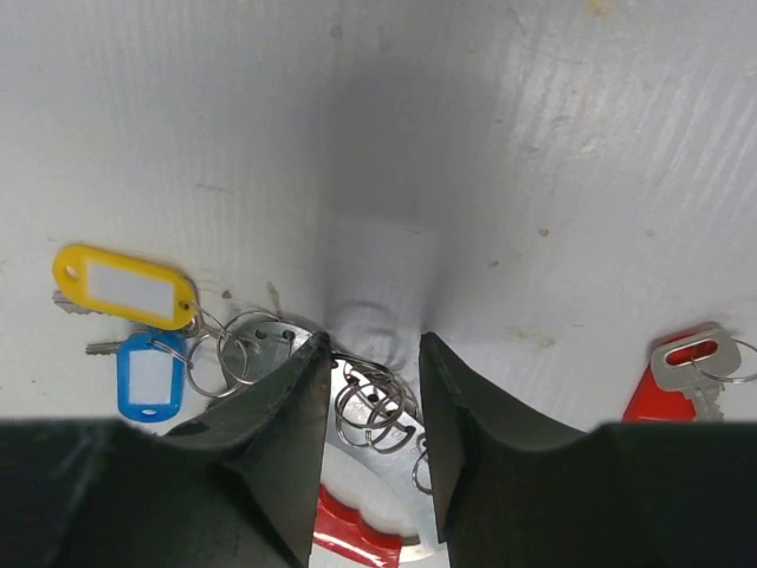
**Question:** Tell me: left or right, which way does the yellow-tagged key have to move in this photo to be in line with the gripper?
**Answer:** Right.

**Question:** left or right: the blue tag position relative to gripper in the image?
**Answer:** Left.

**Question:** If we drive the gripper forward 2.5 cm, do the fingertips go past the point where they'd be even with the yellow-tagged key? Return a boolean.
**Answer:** True

